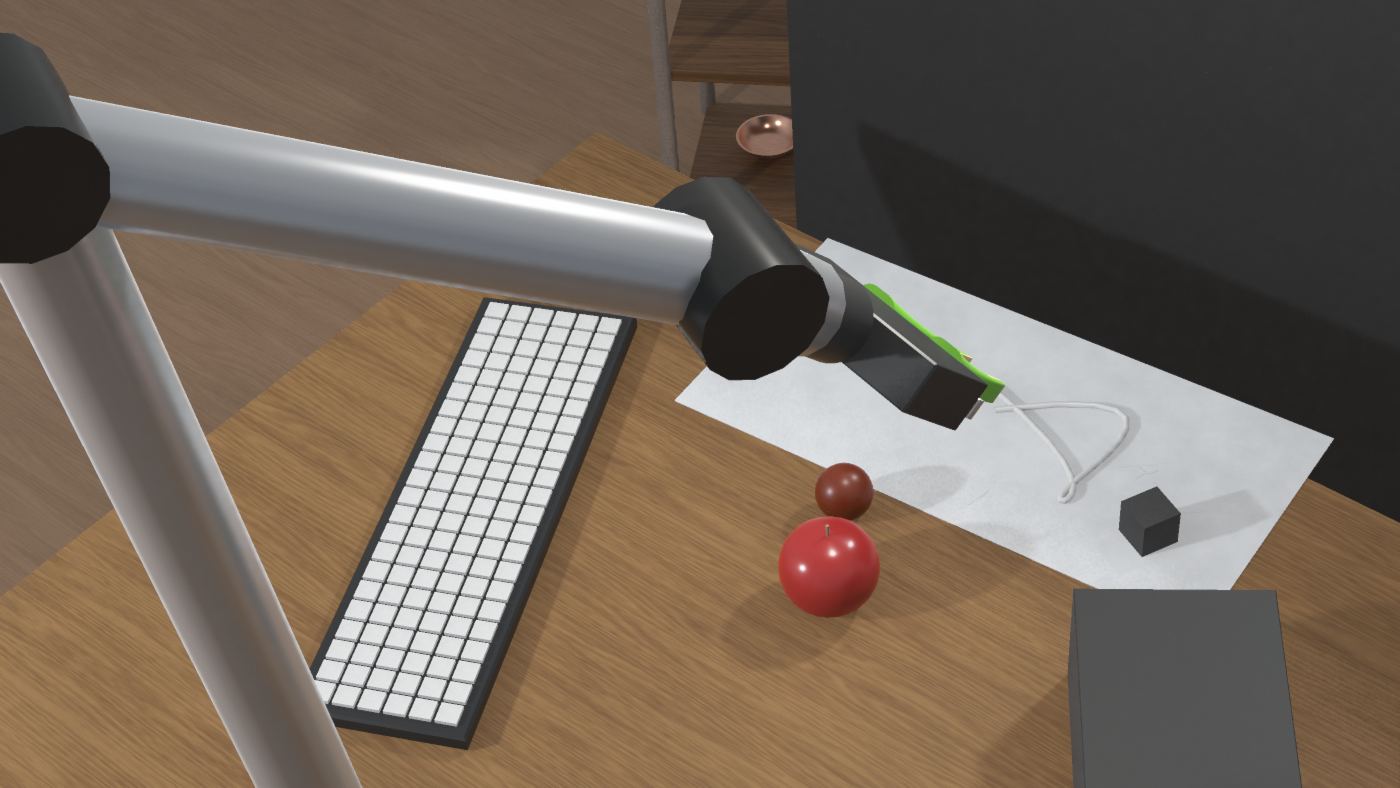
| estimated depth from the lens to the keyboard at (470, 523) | 184 cm. |
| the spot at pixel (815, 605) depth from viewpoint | 175 cm. |
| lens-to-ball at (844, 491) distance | 182 cm. |
